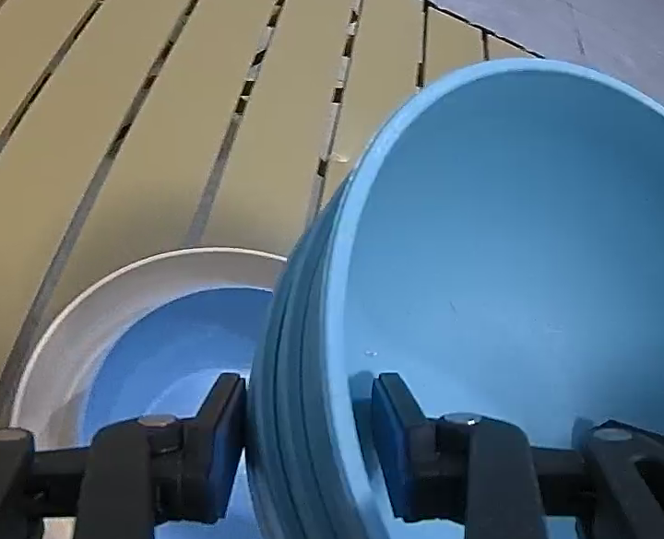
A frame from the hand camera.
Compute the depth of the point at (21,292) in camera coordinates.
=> Roughly 30.2cm.
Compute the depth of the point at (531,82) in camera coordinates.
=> Roughly 15.9cm.
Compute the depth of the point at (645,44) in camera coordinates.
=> Roughly 193.7cm.
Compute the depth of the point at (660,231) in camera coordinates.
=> Roughly 18.1cm.
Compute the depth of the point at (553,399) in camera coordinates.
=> Roughly 19.5cm.
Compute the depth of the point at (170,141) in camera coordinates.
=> Roughly 38.4cm.
